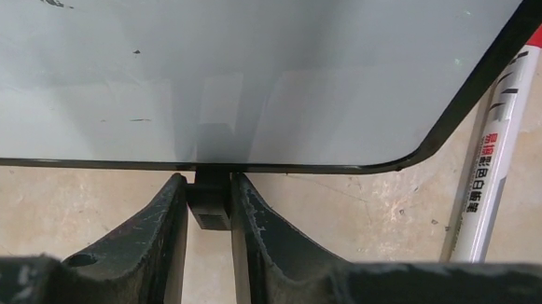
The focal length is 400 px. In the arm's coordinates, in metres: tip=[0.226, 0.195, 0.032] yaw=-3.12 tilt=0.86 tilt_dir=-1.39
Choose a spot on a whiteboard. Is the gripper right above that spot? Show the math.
Whiteboard: at (123, 30)
Where the gripper would land: (210, 181)
Error right in the image ≈ -0.006 m
Error up in the image ≈ 0.042 m
Image right, in the arm's axes = (cos(yaw), sin(yaw)) = (cos(-3.12), sin(-3.12)) = (-1.000, -0.022)
Image up, in the arm's axes = (-sin(yaw), cos(yaw)) = (0.022, -1.000)
Move = error right · image right + error up · image up = -0.006 · (-1.000, -0.022) + 0.042 · (0.022, -1.000) = (0.007, -0.042) m
Target = tip + move = (0.226, 0.195) + (0.007, -0.042) = (0.233, 0.153) m
Distance to move = √(0.007² + (-0.042)²) = 0.043 m
Lined up (within 0.02 m)? 0.043 ≥ 0.02, so no
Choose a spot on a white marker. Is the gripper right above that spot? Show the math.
White marker: at (513, 83)
Where the gripper would land: (210, 181)
Error right in the image ≈ 0.105 m
Error up in the image ≈ 0.036 m
Image right, in the arm's axes = (cos(yaw), sin(yaw)) = (cos(-3.12), sin(-3.12)) = (-1.000, -0.022)
Image up, in the arm's axes = (-sin(yaw), cos(yaw)) = (0.022, -1.000)
Move = error right · image right + error up · image up = 0.105 · (-1.000, -0.022) + 0.036 · (0.022, -1.000) = (-0.104, -0.038) m
Target = tip + move = (0.226, 0.195) + (-0.104, -0.038) = (0.122, 0.157) m
Distance to move = √((-0.104)² + (-0.038)²) = 0.111 m
Lined up (within 0.02 m)? 0.111 ≥ 0.02, so no
